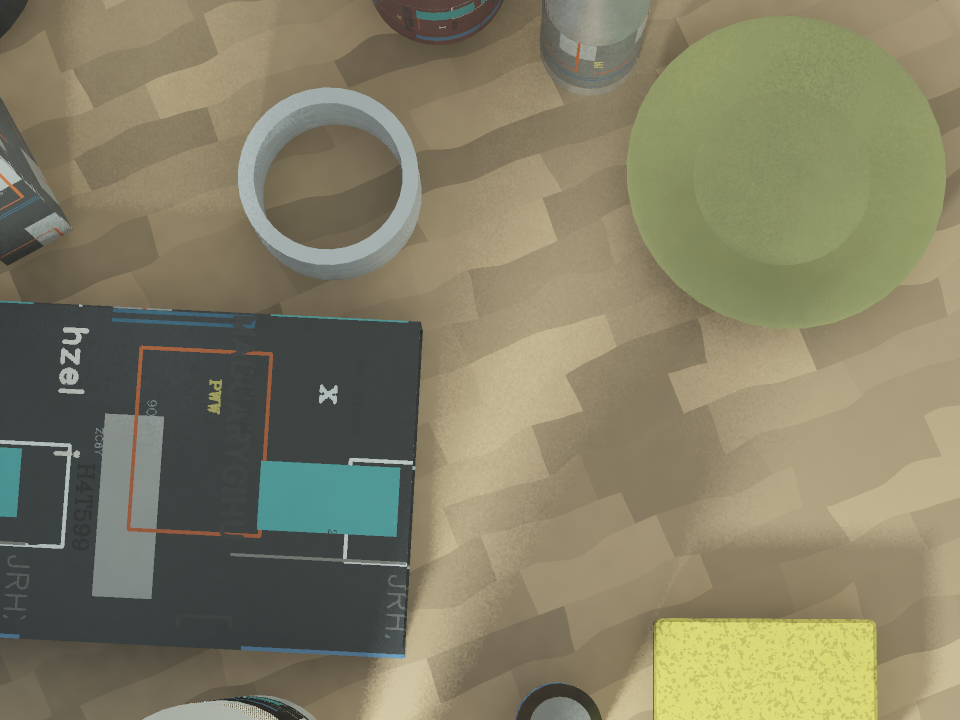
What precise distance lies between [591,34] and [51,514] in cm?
36.2

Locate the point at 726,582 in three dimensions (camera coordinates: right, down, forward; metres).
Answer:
(0.127, 0.115, 1.188)

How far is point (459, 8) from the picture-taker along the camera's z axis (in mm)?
1159

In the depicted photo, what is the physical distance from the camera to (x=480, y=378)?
1203 millimetres

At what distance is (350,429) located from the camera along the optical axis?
1167 millimetres

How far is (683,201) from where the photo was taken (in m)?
1.206

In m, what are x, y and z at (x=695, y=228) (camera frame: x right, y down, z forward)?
(0.113, -0.069, 1.204)

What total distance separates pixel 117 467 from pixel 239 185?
0.156 meters

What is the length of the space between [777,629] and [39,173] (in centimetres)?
44.7

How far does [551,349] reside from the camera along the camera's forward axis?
120.5 cm

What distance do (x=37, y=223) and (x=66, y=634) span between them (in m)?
0.208

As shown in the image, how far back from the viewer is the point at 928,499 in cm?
119.3

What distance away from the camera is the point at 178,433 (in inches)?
45.96

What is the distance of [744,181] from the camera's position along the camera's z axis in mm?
1211
